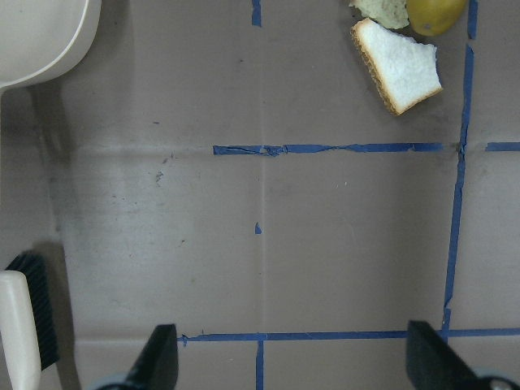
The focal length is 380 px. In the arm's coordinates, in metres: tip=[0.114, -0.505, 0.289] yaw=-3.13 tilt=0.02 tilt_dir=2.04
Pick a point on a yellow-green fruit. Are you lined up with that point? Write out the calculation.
Yellow-green fruit: at (432, 16)
Where the gripper would land: (270, 211)
Gap right in the picture ≈ 0.161 m
Gap up in the picture ≈ 0.199 m
Picture right, in the arm's axes = (cos(yaw), sin(yaw)) = (cos(-3.13), sin(-3.13)) = (-1.000, -0.012)
Picture up, in the arm's axes = (-sin(yaw), cos(yaw)) = (0.012, -1.000)
Move = gap right × picture right + gap up × picture up = 0.161 × (-1.000, -0.012) + 0.199 × (0.012, -1.000) = (-0.159, -0.201) m
Target = tip + move = (0.114, -0.505) + (-0.159, -0.201) = (-0.045, -0.706) m
Distance to move = √((-0.159)² + (-0.201)²) = 0.256 m
Lined up (within 0.02 m)? 0.256 ≥ 0.02, so no
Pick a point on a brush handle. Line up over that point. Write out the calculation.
Brush handle: at (17, 318)
Where the gripper would land: (270, 211)
Gap right in the picture ≈ -0.284 m
Gap up in the picture ≈ -0.106 m
Picture right, in the arm's axes = (cos(yaw), sin(yaw)) = (cos(-3.13), sin(-3.13)) = (-1.000, -0.012)
Picture up, in the arm's axes = (-sin(yaw), cos(yaw)) = (0.012, -1.000)
Move = gap right × picture right + gap up × picture up = -0.284 × (-1.000, -0.012) + (-0.106) × (0.012, -1.000) = (0.283, 0.109) m
Target = tip + move = (0.114, -0.505) + (0.283, 0.109) = (0.397, -0.396) m
Distance to move = √(0.283² + 0.109²) = 0.303 m
Already lined up (within 0.02 m)? 0.303 ≥ 0.02, so no
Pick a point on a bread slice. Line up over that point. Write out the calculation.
Bread slice: at (400, 62)
Where the gripper would land: (270, 211)
Gap right in the picture ≈ 0.144 m
Gap up in the picture ≈ 0.163 m
Picture right, in the arm's axes = (cos(yaw), sin(yaw)) = (cos(-3.13), sin(-3.13)) = (-1.000, -0.012)
Picture up, in the arm's axes = (-sin(yaw), cos(yaw)) = (0.012, -1.000)
Move = gap right × picture right + gap up × picture up = 0.144 × (-1.000, -0.012) + 0.163 × (0.012, -1.000) = (-0.142, -0.165) m
Target = tip + move = (0.114, -0.505) + (-0.142, -0.165) = (-0.028, -0.670) m
Distance to move = √((-0.142)² + (-0.165)²) = 0.218 m
Already lined up (within 0.02 m)? 0.218 ≥ 0.02, so no
